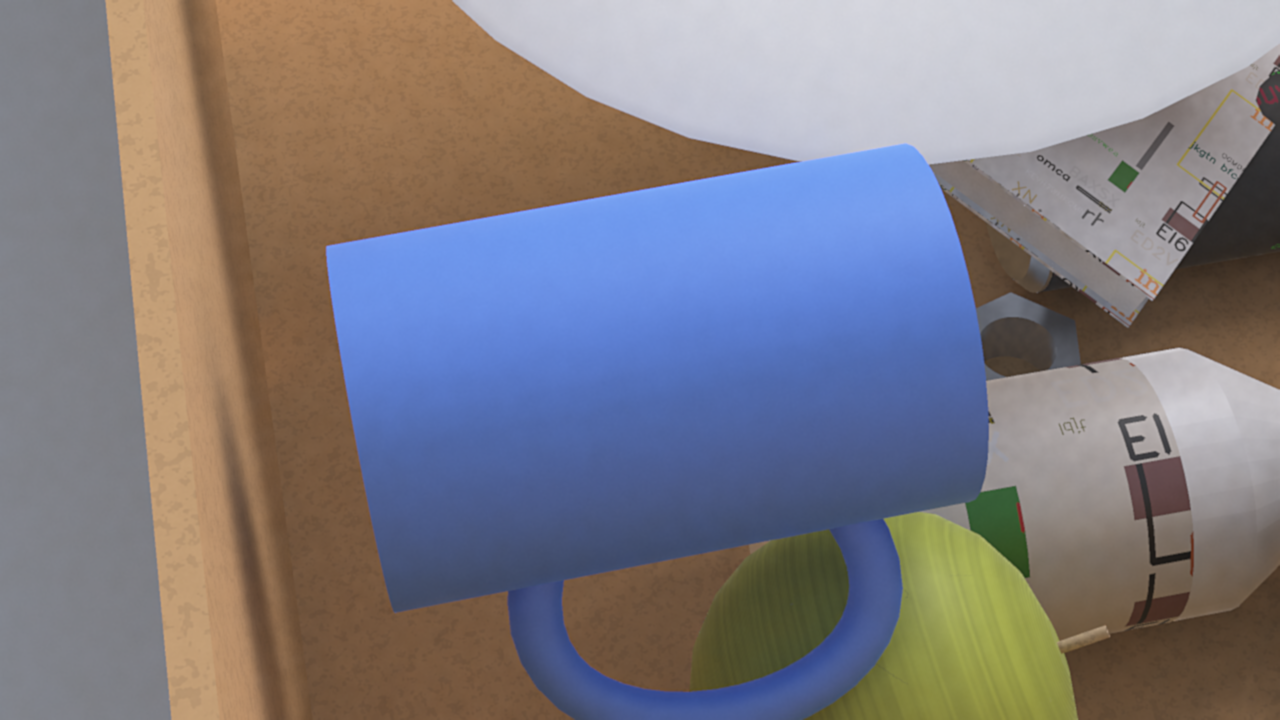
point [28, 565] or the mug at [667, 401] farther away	Point [28, 565]
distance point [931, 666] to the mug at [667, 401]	85mm
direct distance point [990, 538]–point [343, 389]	187mm
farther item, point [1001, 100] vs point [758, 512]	Point [1001, 100]
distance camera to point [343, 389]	597mm
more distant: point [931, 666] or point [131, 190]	Point [931, 666]
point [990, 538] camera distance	500mm
